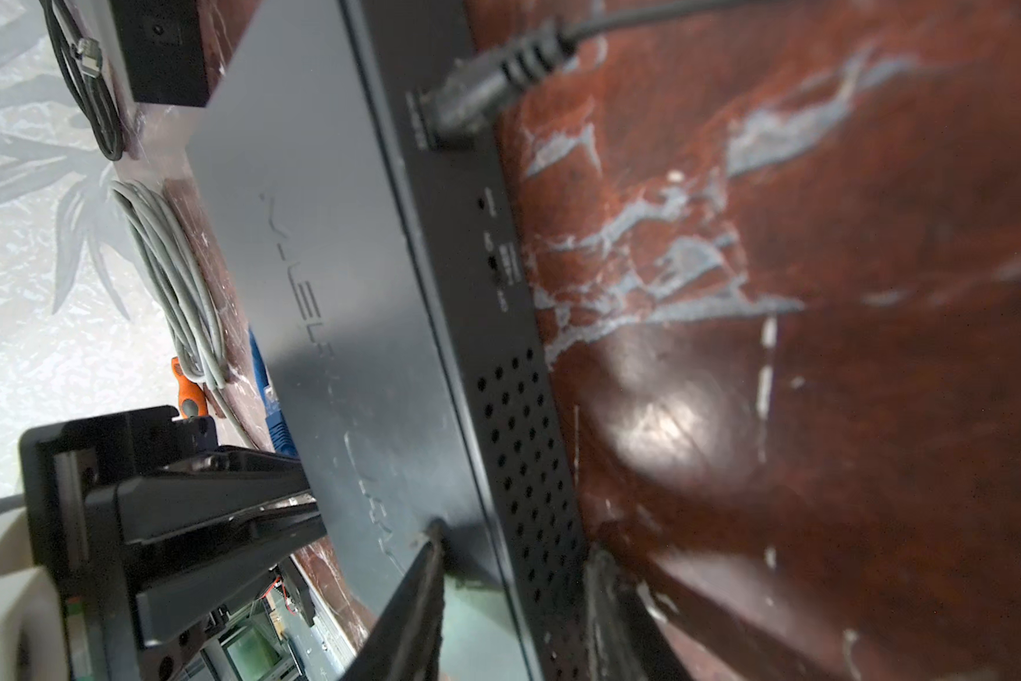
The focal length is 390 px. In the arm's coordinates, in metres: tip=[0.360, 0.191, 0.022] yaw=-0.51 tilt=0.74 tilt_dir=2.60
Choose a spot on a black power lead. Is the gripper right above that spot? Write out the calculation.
Black power lead: at (80, 50)
Going straight down, the gripper lands at: (507, 559)
Offset right in the picture ~ -0.364 m
Offset up in the picture ~ 0.131 m
Picture right, in the arm's axes = (cos(yaw), sin(yaw)) = (cos(-0.51), sin(-0.51)) = (0.873, -0.488)
Picture up, in the arm's axes = (-sin(yaw), cos(yaw)) = (0.488, 0.873)
Move = offset right * picture right + offset up * picture up = -0.364 * (0.873, -0.488) + 0.131 * (0.488, 0.873) = (-0.254, 0.292) m
Target = tip + move = (0.360, 0.191) + (-0.254, 0.292) = (0.106, 0.483) m
Length of the move = sqrt((-0.254)**2 + 0.292**2) = 0.387 m
Lined up (within 0.02 m)? 0.387 >= 0.02, so no
